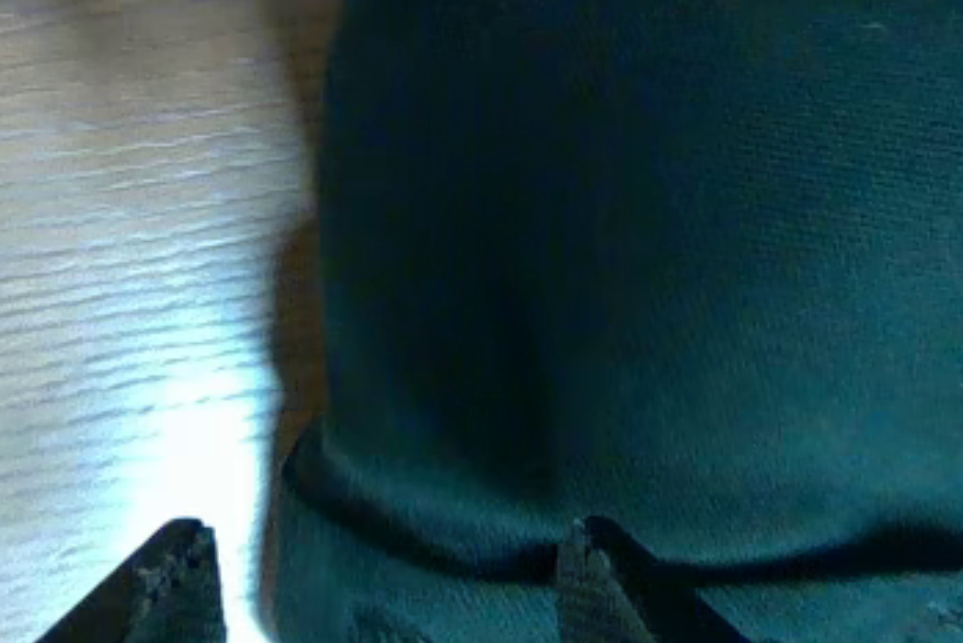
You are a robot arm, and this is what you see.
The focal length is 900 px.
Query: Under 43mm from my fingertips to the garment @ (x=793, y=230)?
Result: no
